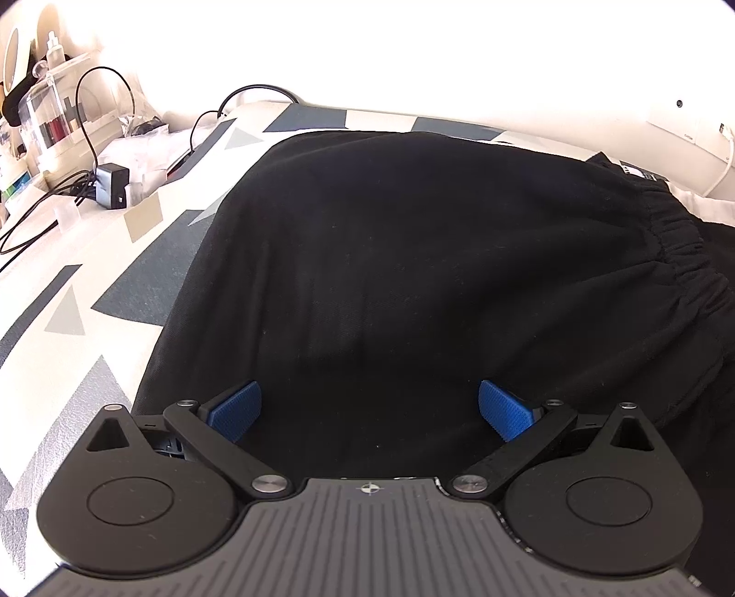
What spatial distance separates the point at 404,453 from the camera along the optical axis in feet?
0.44

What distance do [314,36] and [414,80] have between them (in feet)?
0.47

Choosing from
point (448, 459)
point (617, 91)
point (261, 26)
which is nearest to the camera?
point (448, 459)

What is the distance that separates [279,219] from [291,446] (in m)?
0.12

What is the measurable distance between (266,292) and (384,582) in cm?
15.0

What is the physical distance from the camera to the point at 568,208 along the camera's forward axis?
17.4cm

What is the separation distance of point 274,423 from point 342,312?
2.35 inches

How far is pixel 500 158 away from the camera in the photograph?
0.581ft

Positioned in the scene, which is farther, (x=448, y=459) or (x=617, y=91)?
(x=617, y=91)

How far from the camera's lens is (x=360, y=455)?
134mm

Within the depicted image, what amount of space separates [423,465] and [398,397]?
0.106ft

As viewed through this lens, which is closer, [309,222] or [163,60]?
[309,222]

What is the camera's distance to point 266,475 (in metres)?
0.06

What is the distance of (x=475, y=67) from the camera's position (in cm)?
30.8

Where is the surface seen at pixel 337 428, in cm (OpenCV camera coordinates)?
(-1.4, 5.4, 14.0)

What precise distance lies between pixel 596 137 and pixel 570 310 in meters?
0.30

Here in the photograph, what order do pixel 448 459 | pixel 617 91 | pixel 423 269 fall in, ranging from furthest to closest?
pixel 617 91
pixel 423 269
pixel 448 459

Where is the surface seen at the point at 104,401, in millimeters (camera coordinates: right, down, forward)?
(-168, 62, 161)

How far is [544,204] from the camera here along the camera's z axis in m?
0.17

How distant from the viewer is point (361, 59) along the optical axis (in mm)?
345

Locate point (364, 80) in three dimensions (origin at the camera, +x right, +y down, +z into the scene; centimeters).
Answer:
(-0.7, -28.2, 36.6)

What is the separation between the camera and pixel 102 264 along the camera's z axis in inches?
9.59

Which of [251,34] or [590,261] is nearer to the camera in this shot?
[590,261]
